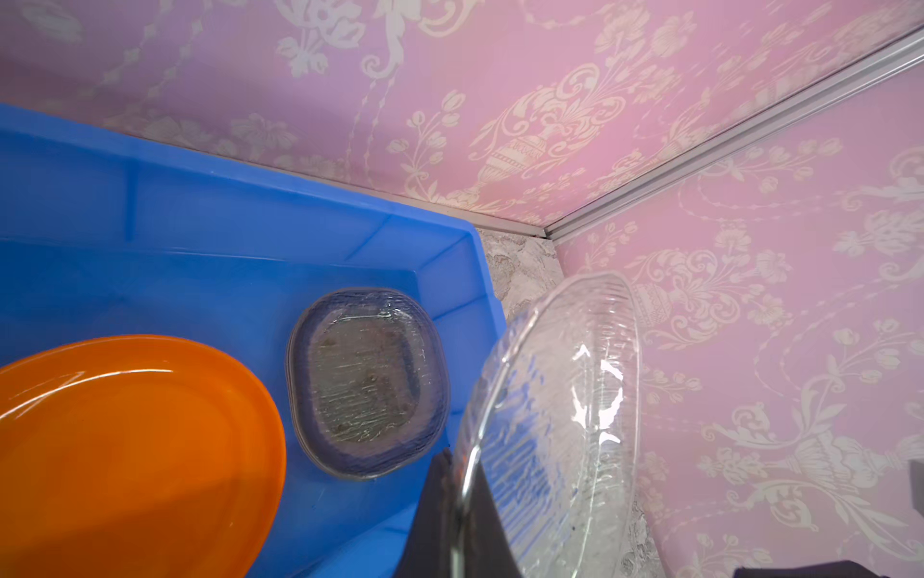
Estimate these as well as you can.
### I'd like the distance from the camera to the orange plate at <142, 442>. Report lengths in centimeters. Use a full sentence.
Measured from the camera, the orange plate at <142, 442> is 18.0 centimeters away.

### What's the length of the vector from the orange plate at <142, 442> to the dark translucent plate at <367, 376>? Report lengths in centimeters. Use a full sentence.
In the real scene, the orange plate at <142, 442> and the dark translucent plate at <367, 376> are separated by 14.4 centimeters, point to point.

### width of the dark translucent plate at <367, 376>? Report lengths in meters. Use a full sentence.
The width across the dark translucent plate at <367, 376> works out to 0.140 meters.

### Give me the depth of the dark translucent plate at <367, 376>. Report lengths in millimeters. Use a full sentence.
From where the picture was taken, the dark translucent plate at <367, 376> is about 288 millimeters away.

